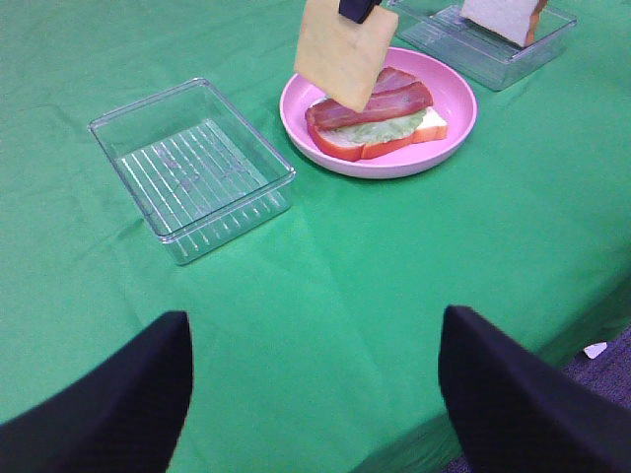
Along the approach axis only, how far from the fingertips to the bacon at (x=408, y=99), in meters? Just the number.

0.429

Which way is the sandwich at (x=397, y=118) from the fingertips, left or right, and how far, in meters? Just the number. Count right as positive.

0.094

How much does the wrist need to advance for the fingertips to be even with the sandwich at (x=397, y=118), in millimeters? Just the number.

411

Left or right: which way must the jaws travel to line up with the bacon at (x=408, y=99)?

right

